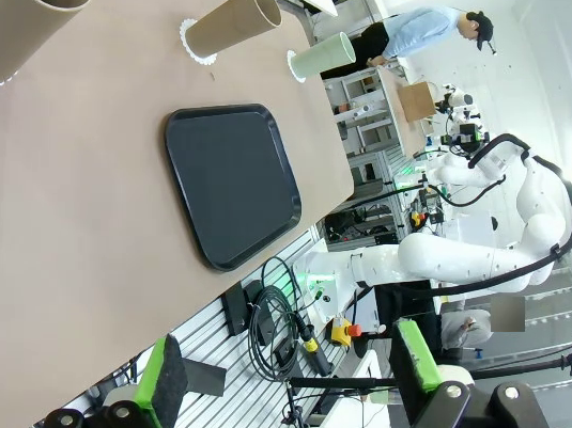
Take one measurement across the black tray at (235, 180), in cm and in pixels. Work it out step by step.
True size ≈ 26.4 cm
Edges: (211, 108), (258, 250)
Size in the image = √((258 - 211)² + (250 - 108)²) = 150 px
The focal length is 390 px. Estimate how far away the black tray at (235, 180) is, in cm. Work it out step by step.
Depth = focal length × true size / size in the image = 390 × 26.4 / 150 = 68.6 cm
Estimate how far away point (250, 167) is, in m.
0.723
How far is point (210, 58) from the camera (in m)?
0.682
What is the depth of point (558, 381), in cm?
249.8
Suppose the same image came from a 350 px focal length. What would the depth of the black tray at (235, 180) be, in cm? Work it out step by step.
Depth = focal length × true size / size in the image = 350 × 26.4 / 150 = 61.6 cm
